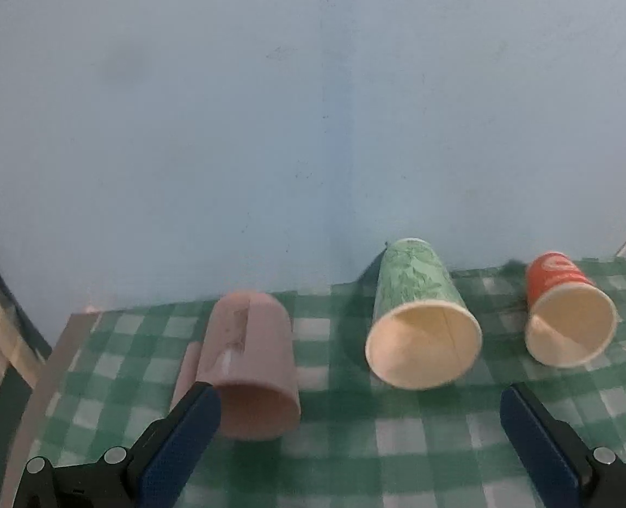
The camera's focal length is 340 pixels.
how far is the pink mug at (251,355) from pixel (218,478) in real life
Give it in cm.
8.9cm.

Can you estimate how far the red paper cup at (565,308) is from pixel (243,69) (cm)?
33.8cm.

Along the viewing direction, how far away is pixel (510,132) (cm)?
26.5cm.

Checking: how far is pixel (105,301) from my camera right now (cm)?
32.5cm.

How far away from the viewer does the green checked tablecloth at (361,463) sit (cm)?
18.4cm.

